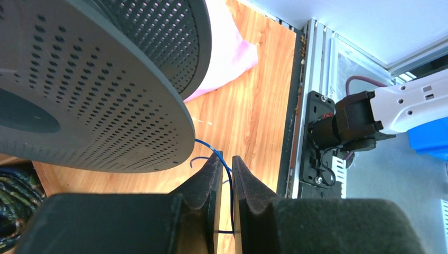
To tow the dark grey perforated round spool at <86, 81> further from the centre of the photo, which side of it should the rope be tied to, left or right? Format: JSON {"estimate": "left"}
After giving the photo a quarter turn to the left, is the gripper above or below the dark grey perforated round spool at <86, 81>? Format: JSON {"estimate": "above"}
